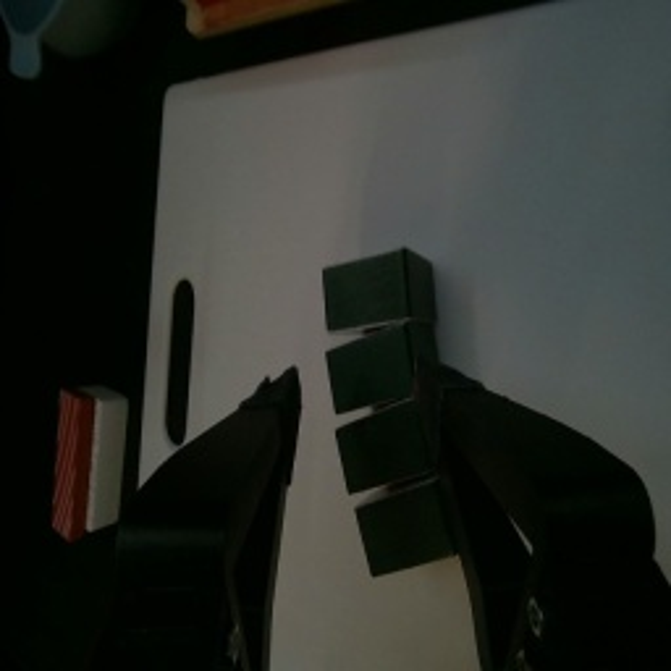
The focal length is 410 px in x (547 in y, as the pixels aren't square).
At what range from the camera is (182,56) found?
26.6cm

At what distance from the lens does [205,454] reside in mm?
90

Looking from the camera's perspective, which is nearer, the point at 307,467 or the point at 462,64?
the point at 462,64

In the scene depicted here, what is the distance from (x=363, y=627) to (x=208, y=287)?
0.163 m

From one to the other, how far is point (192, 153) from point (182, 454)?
204 millimetres

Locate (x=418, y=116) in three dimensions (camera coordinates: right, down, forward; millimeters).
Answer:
(37, -76, 188)

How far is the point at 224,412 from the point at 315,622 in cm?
9.8

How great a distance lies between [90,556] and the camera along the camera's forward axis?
296 mm

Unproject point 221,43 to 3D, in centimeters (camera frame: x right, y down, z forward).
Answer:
(-7.2, -13.5, 25.0)

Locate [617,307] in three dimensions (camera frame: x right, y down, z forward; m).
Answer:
(0.102, -0.008, 0.148)

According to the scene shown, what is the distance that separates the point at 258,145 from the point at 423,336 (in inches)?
5.30

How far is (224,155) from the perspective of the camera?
244 millimetres

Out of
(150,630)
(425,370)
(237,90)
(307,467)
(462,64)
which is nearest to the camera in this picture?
(150,630)

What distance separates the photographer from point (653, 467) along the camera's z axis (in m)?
0.141

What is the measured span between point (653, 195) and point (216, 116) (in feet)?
0.729

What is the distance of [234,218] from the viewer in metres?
0.238

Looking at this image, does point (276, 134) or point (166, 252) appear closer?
point (276, 134)

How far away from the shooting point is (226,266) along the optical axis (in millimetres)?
240

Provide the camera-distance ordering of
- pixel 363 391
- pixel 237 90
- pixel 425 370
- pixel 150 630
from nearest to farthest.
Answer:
pixel 150 630, pixel 425 370, pixel 363 391, pixel 237 90

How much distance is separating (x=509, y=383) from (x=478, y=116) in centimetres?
8.6

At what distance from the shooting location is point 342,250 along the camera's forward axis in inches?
8.03

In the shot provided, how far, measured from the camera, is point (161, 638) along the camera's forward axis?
66 millimetres

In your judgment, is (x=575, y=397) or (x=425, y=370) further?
(x=575, y=397)
